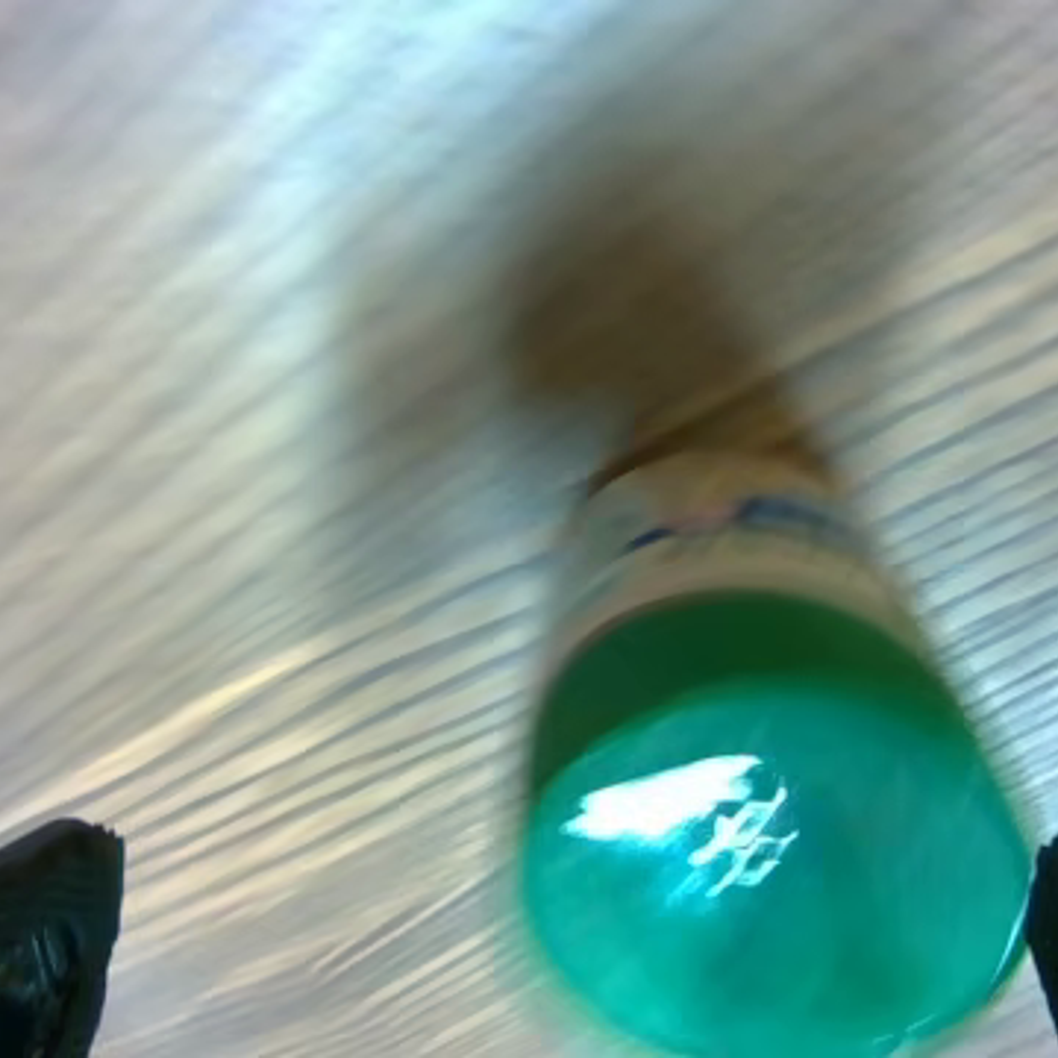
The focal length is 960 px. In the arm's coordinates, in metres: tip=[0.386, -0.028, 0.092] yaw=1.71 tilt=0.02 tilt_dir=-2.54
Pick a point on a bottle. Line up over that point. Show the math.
Bottle: at (774, 868)
Spot straight below the gripper: (580, 780)
Error right in the picture ≈ 0.023 m
Error up in the picture ≈ -0.009 m
Picture right, in the arm's axes = (cos(yaw), sin(yaw)) = (cos(1.71), sin(1.71)) = (-0.139, 0.990)
Picture up, in the arm's axes = (-sin(yaw), cos(yaw)) = (-0.990, -0.139)
Move = error right × picture right + error up × picture up = 0.023 × (-0.139, 0.990) + (-0.009) × (-0.990, -0.139) = (0.006, 0.024) m
Target = tip + move = (0.386, -0.028) + (0.006, 0.024) = (0.392, -0.004) m
Distance to move = √(0.006² + 0.024²) = 0.025 m
Lined up before moving (within 0.02 m)? 0.025 ≥ 0.02, so no
